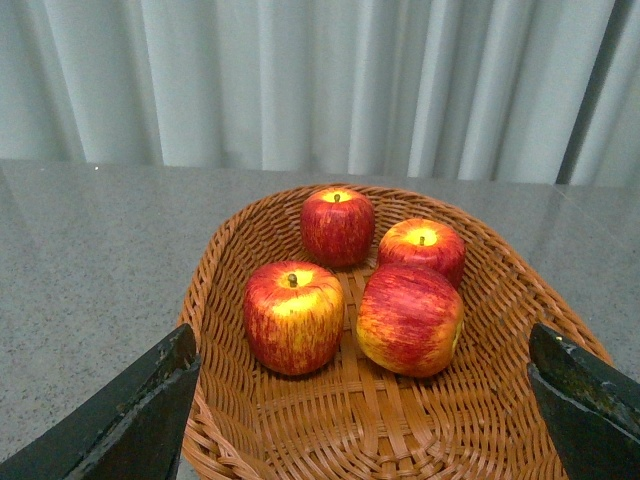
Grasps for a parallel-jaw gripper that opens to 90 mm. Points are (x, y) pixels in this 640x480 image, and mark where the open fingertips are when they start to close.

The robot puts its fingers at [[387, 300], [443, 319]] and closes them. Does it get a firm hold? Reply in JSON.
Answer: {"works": false, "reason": "too_narrow"}

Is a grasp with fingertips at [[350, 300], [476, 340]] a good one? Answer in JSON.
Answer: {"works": true}

